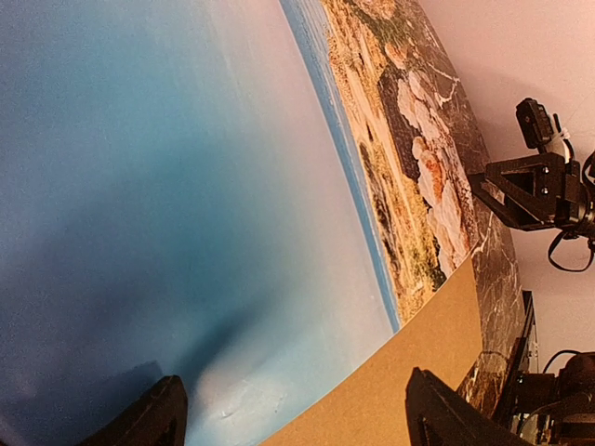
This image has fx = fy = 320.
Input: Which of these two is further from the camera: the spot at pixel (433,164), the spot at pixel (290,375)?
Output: the spot at pixel (433,164)
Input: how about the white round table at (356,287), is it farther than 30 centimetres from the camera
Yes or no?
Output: no white round table in this image
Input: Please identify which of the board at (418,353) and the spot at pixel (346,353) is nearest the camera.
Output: the spot at pixel (346,353)
